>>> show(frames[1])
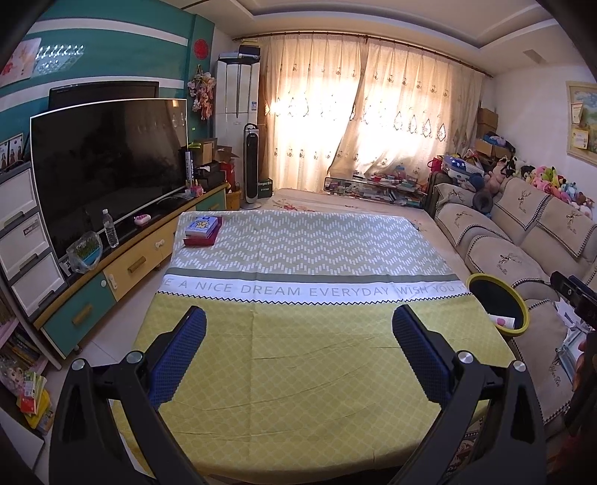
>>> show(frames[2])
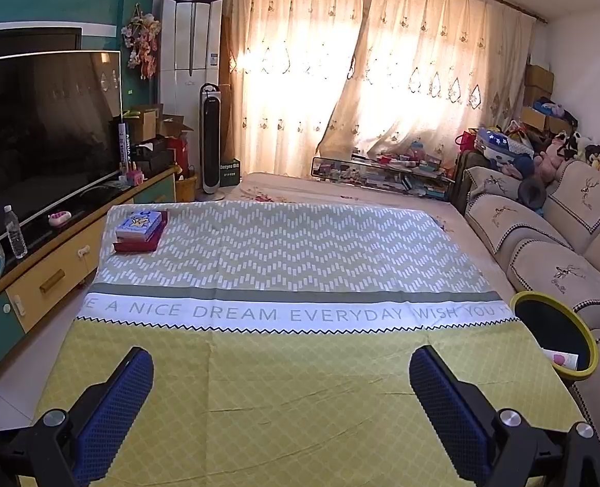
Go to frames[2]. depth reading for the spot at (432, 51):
8 feet
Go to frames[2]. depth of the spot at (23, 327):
3 feet
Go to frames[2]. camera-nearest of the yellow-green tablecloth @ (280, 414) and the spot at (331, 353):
the yellow-green tablecloth @ (280, 414)
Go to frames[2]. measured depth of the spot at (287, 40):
8 feet
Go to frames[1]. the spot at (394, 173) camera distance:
9 feet
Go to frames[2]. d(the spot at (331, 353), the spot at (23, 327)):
4 feet
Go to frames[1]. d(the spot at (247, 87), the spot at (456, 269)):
9 feet
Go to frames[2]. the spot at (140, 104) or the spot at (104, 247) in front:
the spot at (104, 247)
